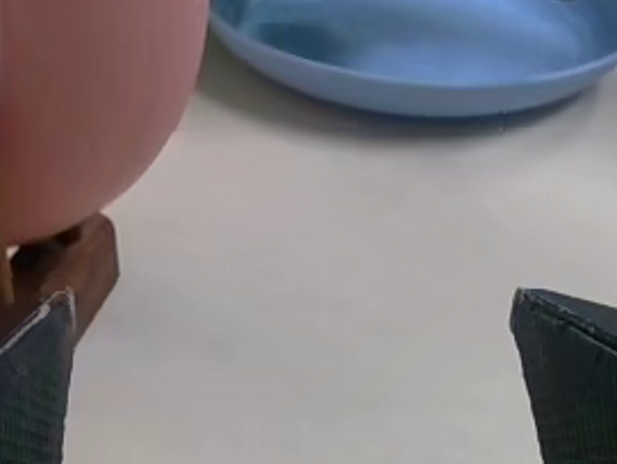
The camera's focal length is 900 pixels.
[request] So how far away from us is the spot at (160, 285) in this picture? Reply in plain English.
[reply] Relative to the camera, the spot at (160, 285) sits at a depth of 0.269 m.
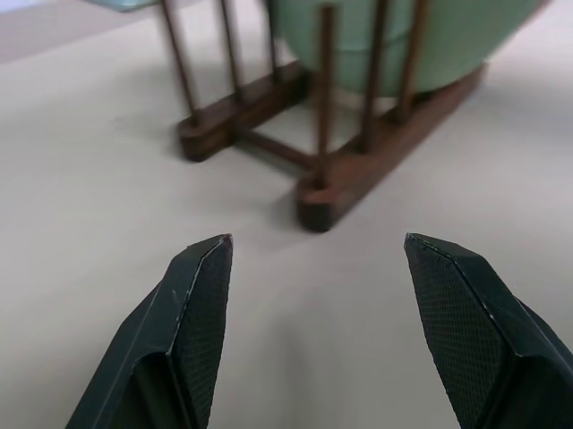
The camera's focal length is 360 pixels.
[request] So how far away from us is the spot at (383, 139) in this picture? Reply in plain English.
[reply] Relative to the camera, the spot at (383, 139) sits at a depth of 0.192 m.
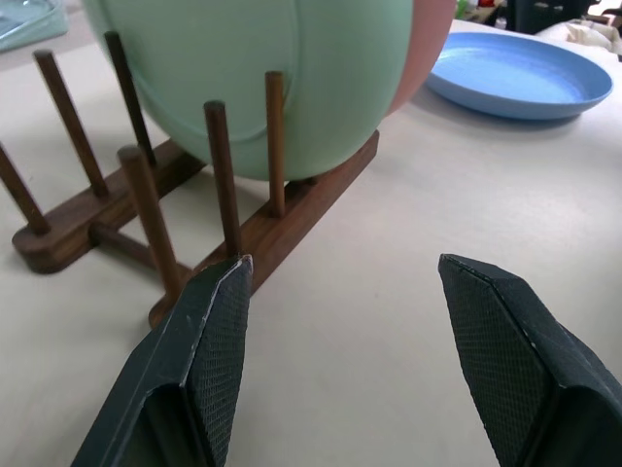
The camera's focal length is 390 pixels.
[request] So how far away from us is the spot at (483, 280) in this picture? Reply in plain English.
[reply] Relative to the camera, the spot at (483, 280) sits at a depth of 0.079 m.
